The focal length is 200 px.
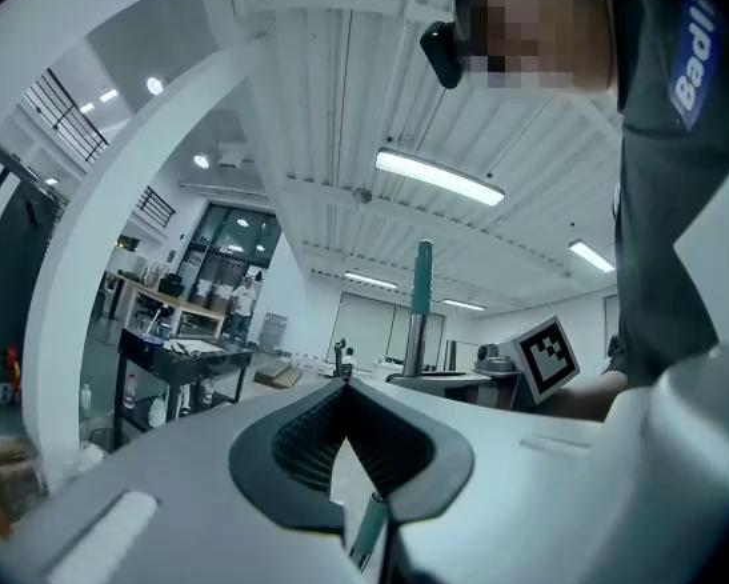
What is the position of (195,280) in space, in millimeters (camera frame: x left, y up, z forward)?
(5331, 306, 5065)

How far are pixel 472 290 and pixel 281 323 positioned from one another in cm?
472.7

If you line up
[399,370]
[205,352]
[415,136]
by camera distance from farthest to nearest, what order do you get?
[399,370], [415,136], [205,352]

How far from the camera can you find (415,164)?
1.389 metres

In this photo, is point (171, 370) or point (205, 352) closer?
point (171, 370)

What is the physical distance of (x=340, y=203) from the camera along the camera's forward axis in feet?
7.357

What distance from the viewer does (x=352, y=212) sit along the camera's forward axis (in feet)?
8.793

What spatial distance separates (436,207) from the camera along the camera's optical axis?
2259 mm

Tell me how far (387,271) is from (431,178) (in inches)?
110.11

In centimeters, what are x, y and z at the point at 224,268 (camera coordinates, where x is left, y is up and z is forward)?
(436.5, 70.3, 536.9)

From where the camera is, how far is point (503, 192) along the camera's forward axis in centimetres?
146.1

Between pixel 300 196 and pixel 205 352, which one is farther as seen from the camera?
pixel 300 196

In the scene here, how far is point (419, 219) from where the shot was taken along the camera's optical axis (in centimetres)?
235.1

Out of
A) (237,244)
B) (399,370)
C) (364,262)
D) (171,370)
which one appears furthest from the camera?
(237,244)

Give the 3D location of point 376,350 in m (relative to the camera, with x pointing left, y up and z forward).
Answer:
(-0.326, -1.515, 5.162)

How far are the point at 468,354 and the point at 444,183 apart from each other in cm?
521.5

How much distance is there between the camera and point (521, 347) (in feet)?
0.560

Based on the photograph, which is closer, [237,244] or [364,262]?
[364,262]

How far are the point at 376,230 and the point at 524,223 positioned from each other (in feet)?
6.692

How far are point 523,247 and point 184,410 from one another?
4.141 m

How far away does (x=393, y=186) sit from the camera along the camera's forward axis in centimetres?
207.2

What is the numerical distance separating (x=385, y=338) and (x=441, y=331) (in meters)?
1.609

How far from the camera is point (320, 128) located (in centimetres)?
147.3
